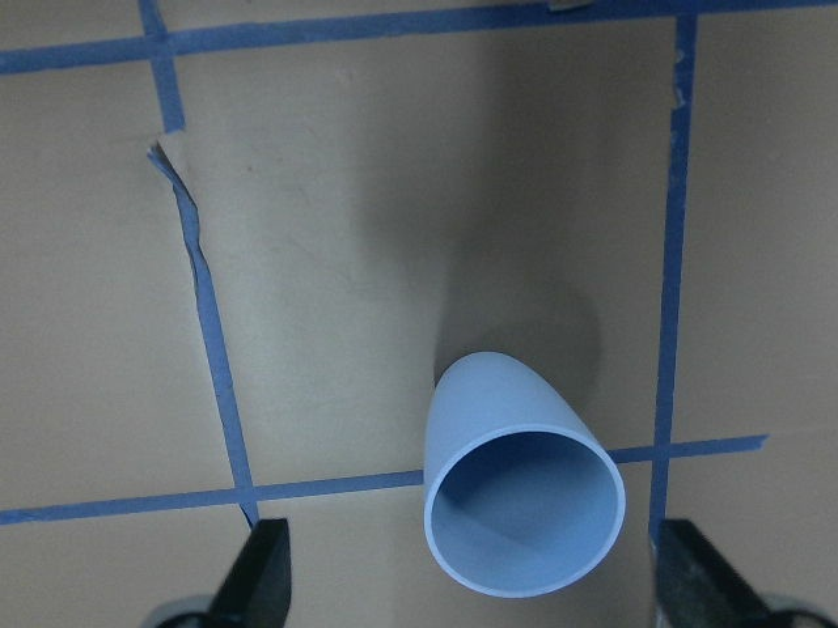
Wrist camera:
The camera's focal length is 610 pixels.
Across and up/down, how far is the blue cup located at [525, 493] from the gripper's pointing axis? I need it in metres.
The gripper should go 0.034 m right and 0.035 m down.
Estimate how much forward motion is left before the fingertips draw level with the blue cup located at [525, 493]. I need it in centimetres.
About 11.0 cm along the axis.
